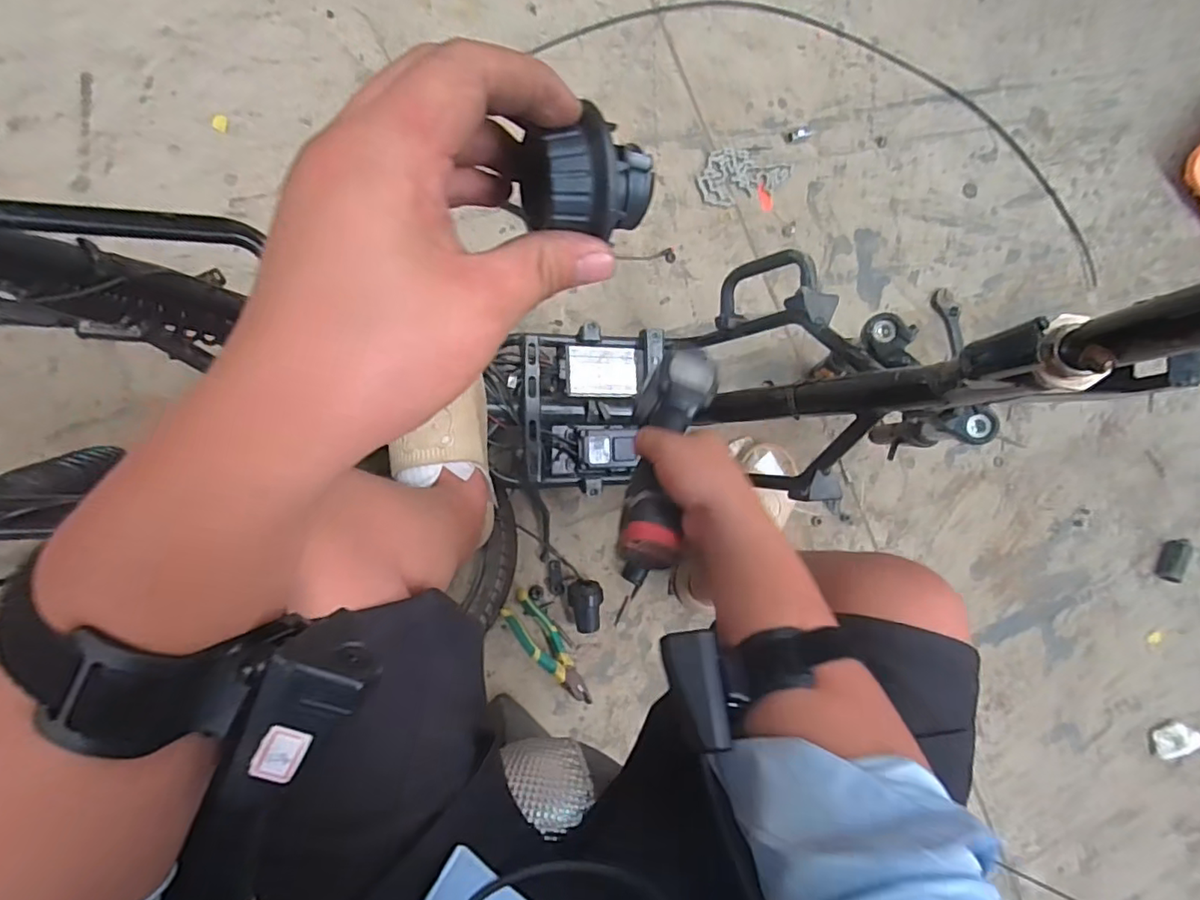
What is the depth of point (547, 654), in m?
0.826
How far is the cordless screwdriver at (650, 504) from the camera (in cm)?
49.4
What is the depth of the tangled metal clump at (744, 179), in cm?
98.7
